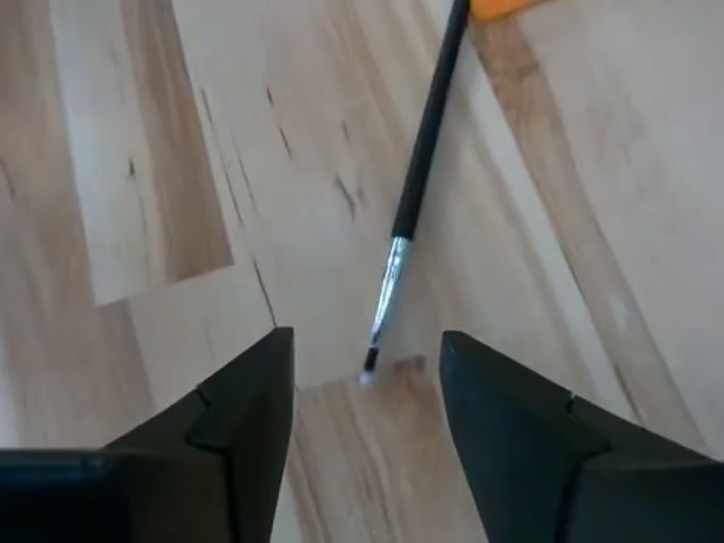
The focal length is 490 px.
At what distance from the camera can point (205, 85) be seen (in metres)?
0.155

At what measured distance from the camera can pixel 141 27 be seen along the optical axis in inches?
6.39

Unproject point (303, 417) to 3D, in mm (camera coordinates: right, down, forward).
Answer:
(-16, 39, 129)

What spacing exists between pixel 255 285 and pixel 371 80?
72 millimetres

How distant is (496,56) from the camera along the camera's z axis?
0.492ft

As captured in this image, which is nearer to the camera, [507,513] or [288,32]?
[507,513]

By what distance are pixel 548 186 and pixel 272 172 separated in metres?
0.079

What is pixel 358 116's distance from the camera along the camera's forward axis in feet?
0.488

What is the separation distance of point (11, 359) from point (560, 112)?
0.178m

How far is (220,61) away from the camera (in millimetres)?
157

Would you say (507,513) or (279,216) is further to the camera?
(279,216)

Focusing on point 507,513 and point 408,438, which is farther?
point 408,438

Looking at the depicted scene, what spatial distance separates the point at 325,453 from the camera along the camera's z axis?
5.00 inches

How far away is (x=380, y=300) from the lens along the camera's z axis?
0.442ft

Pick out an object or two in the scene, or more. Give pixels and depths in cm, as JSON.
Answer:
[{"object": "brush", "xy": [420, 159], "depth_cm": 14.2}]

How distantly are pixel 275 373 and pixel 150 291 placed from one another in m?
0.076

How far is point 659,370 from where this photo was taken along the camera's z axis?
0.416ft

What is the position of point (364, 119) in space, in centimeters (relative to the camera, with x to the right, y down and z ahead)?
(0.0, -4.6, 14.8)
